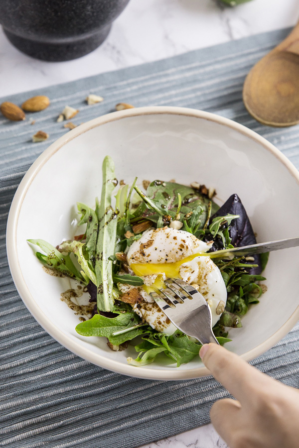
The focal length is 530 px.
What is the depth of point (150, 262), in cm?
37.2
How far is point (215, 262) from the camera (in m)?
0.381
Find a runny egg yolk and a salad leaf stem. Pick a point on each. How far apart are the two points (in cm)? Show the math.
Runny egg yolk: at (161, 270), depth ~ 36.9 cm
Salad leaf stem: at (105, 239), depth ~ 37.7 cm
Gap in the image plane ~ 4.5 cm
Depth gap = 37.7 - 36.9 = 0.8 cm
Distance = sqrt(gap in the image plane**2 + depth gap**2) = sqrt(4.5**2 + 0.8**2) = 4.6 cm
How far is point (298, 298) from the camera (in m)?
0.355
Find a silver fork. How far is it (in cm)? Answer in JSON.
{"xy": [186, 309], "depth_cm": 34.4}
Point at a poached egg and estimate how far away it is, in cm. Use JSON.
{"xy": [174, 265], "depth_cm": 37.1}
